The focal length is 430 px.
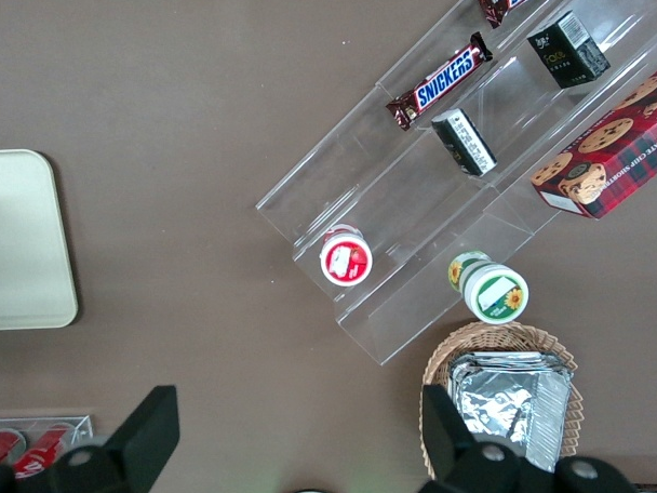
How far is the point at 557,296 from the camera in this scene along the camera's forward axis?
63.3cm

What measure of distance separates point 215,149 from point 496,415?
0.528m

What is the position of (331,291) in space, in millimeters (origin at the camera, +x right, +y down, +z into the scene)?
(4, 60, 576)

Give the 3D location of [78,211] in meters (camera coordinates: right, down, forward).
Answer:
(-0.346, -0.049, 0.598)

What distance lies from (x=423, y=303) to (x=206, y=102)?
38.0 cm

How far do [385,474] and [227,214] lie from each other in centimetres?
48.6

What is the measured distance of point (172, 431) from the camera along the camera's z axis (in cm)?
13.7

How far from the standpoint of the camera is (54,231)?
1.970 feet

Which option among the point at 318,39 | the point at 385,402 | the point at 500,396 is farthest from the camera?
the point at 385,402

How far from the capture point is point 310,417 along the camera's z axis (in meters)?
0.679

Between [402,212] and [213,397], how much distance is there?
1.325 ft

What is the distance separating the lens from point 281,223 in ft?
1.976

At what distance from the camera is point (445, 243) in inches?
22.01

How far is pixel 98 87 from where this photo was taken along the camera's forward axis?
55.7 centimetres

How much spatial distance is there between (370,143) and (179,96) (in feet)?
0.842

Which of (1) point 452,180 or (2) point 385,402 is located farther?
(2) point 385,402

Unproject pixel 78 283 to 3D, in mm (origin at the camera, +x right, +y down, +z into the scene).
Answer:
(-361, 54, 624)

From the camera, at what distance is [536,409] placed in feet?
1.934

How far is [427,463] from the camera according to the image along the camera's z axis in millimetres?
672

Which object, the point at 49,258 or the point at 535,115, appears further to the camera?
the point at 49,258

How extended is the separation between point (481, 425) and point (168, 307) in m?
0.475

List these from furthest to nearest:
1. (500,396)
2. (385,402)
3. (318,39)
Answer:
(385,402)
(500,396)
(318,39)

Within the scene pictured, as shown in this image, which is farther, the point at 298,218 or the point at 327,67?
the point at 298,218
